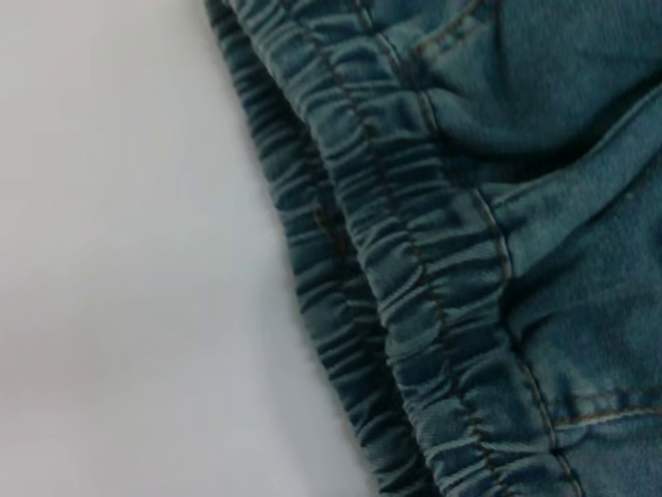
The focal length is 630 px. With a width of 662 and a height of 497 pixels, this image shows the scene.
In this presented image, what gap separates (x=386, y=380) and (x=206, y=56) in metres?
0.141

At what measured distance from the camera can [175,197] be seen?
237 millimetres

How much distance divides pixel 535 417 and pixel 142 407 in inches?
5.26

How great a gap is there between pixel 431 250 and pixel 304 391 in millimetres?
66

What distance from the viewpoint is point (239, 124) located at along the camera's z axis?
240mm

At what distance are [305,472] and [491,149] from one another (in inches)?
5.05

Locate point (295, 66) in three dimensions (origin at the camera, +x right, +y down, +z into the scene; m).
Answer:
(-0.010, -0.065, 0.223)

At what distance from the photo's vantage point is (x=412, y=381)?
0.681 ft

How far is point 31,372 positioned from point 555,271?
18.8 centimetres

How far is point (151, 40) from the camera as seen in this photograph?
0.250 meters

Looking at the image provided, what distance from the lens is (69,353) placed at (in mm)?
230

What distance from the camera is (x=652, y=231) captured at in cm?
21.1

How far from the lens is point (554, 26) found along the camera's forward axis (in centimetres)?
22.9

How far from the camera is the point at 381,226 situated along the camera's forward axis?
0.212 metres

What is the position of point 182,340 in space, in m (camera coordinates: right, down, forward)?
(-0.051, 0.032, 0.227)

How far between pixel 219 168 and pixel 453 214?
0.089 meters

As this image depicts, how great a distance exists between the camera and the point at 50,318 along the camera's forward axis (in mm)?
233

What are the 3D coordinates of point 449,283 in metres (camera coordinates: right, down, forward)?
(0.041, 0.010, 0.205)
